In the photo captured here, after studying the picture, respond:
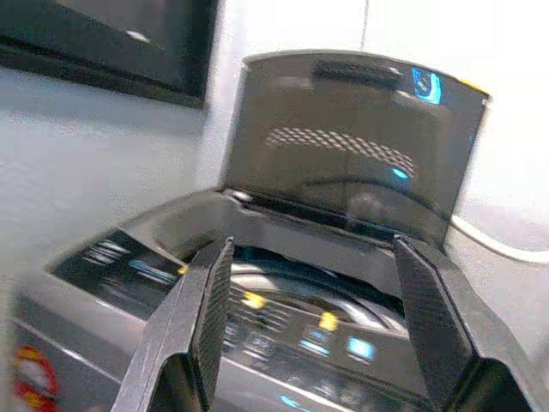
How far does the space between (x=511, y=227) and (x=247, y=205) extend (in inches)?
21.07

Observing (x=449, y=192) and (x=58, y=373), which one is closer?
(x=58, y=373)

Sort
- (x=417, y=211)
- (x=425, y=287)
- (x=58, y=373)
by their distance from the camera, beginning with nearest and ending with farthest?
1. (x=425, y=287)
2. (x=58, y=373)
3. (x=417, y=211)

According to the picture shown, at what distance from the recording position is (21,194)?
1.638 feet

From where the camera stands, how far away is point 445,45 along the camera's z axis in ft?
2.317

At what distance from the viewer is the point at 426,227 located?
23.34 inches

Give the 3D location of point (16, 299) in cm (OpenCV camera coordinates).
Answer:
(-25.0, 9.4, 33.5)

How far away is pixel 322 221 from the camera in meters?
0.635

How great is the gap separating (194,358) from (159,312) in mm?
14

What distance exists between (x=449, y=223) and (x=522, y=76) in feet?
1.170

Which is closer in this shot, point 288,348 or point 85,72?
point 288,348

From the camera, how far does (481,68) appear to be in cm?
69.4

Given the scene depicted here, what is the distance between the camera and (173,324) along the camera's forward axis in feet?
0.242

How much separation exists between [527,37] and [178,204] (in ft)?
2.400

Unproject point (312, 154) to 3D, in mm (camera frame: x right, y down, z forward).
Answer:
(70, -89, 650)

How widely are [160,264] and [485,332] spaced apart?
0.349m

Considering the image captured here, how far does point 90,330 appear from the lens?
0.300 metres

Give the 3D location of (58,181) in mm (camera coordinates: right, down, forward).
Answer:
(-344, -32, 550)

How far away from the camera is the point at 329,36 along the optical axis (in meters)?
0.766

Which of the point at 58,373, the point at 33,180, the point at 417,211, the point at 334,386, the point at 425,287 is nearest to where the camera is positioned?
the point at 425,287

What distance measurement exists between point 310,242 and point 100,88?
44.9cm

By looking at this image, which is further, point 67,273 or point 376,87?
point 376,87

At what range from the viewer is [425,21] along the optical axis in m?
0.704
